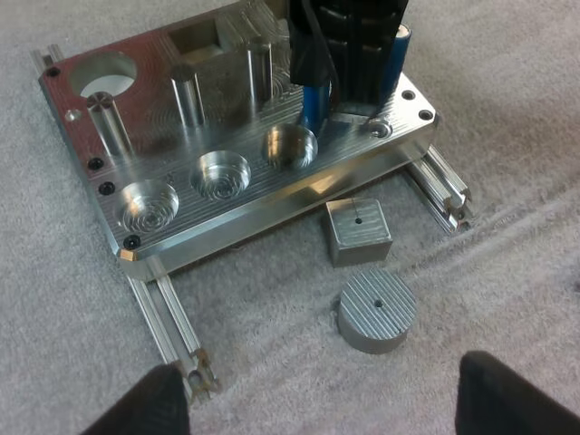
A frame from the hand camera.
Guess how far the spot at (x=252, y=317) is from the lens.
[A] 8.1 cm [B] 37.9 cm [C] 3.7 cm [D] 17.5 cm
[B] 37.9 cm

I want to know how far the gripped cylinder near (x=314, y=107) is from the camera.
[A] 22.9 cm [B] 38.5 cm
[B] 38.5 cm

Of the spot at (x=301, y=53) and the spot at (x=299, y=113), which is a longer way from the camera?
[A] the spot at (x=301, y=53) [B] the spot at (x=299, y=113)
[B] the spot at (x=299, y=113)

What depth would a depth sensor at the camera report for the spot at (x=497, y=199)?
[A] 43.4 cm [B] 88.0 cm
[A] 43.4 cm

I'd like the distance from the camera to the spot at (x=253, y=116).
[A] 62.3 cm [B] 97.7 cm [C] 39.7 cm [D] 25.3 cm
[C] 39.7 cm

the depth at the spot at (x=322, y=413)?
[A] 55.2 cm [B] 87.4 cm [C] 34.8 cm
[C] 34.8 cm

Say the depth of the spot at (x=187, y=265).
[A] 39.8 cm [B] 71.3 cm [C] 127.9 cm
[A] 39.8 cm

